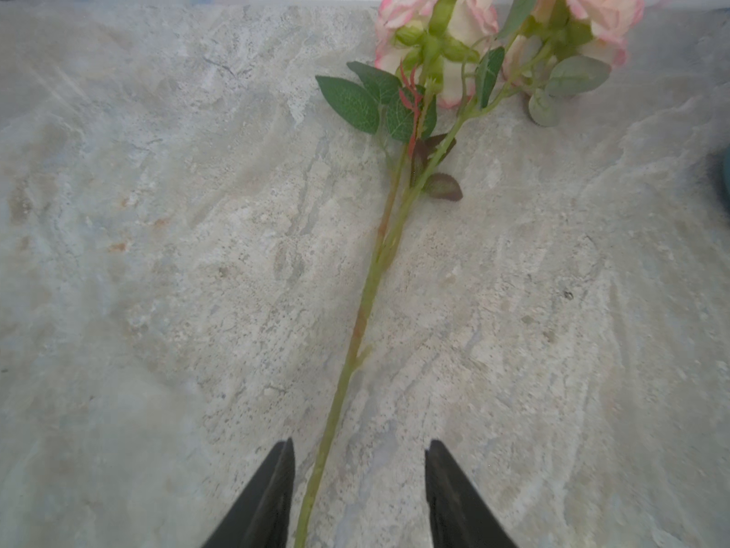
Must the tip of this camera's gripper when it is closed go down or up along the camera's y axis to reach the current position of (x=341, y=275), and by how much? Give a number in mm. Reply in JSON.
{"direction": "up", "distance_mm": 52}

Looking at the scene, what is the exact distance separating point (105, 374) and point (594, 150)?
31.9 cm

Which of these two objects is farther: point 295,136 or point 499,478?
point 295,136

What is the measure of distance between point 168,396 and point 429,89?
0.710 ft

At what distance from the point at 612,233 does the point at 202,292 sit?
0.804 feet

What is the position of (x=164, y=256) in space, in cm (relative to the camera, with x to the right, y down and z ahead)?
(-11.7, -0.9, 17.6)

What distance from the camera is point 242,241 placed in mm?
181

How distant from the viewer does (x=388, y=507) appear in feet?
0.46

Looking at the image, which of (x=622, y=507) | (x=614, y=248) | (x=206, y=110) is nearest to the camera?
(x=622, y=507)

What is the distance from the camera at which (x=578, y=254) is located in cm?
18.5

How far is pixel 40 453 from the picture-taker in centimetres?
14.2

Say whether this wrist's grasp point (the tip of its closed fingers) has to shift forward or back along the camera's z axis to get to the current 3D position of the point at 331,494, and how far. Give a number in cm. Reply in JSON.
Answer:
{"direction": "forward", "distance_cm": 4.8}

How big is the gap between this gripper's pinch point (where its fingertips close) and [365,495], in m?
0.07

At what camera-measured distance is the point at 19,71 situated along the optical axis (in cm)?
21.9

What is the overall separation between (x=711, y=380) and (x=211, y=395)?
0.26m

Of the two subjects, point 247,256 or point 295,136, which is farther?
point 295,136

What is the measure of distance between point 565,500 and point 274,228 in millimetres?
199

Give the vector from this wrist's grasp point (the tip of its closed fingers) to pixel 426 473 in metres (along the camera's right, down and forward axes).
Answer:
(0.021, 0.002, -0.003)

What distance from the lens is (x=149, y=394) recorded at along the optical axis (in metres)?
0.15

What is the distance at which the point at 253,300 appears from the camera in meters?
0.17

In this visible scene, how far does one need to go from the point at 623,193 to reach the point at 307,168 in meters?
0.20

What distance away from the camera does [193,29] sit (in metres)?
0.24

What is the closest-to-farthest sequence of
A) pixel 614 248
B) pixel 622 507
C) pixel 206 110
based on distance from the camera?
pixel 622 507
pixel 614 248
pixel 206 110

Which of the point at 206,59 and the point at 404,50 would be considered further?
the point at 206,59

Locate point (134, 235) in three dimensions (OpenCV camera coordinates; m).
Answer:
(-0.138, -0.021, 0.180)

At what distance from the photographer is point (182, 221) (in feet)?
0.60

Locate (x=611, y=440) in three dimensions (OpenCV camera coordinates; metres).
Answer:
(0.122, 0.077, 0.152)
